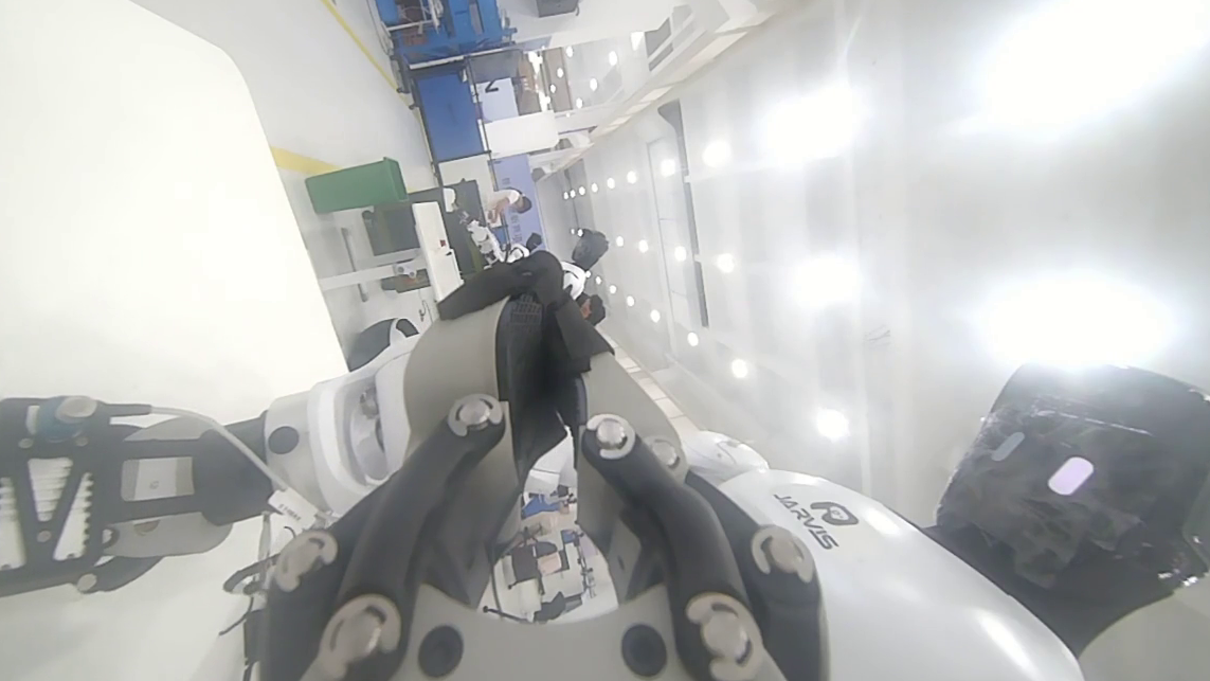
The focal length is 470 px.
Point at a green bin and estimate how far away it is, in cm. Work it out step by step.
Position in the image: (376, 183)
Edge pixels: (310, 199), (401, 177)
Span in pixels = sqrt((401 - 310)^2 + (199 - 177)^2) = 94 px
Physical span: about 47.4 cm
Depth = focal length * physical span / span in pixels = 470 * 47.4 / 94 = 237.0 cm
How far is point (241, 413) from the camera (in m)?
0.45
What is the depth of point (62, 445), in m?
0.23
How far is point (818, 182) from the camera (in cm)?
394.9
